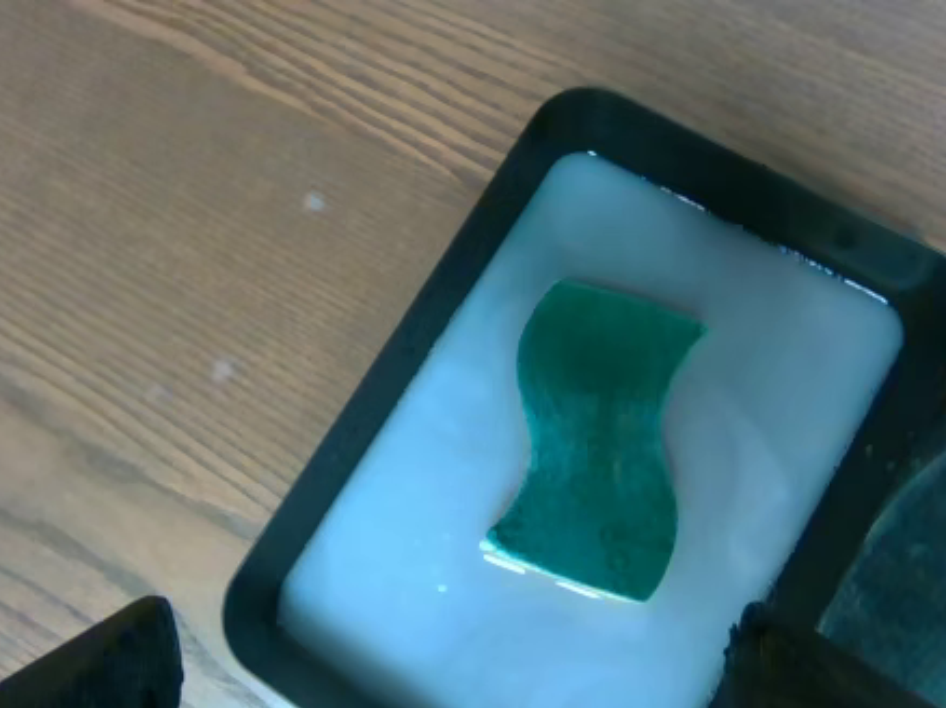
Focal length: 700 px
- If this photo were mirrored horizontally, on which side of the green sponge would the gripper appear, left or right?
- Right.
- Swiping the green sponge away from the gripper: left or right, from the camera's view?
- Right.
